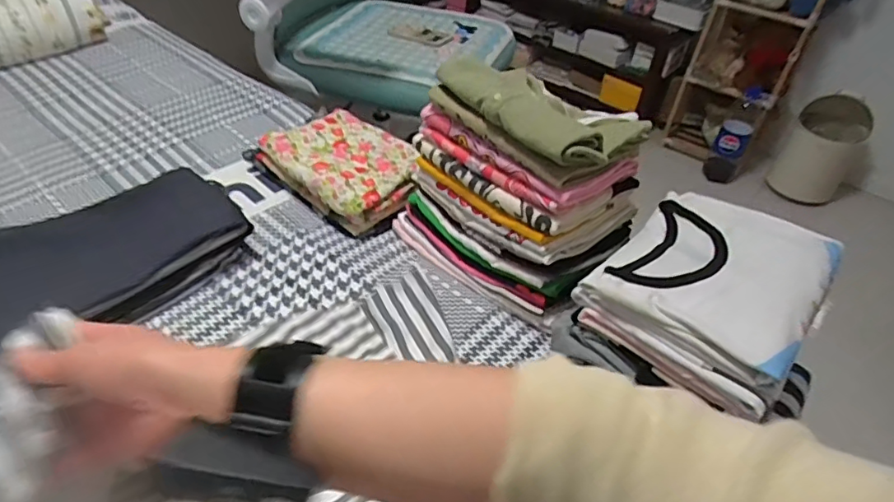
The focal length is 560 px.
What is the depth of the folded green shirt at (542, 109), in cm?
71.2
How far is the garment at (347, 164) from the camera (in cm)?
92.2
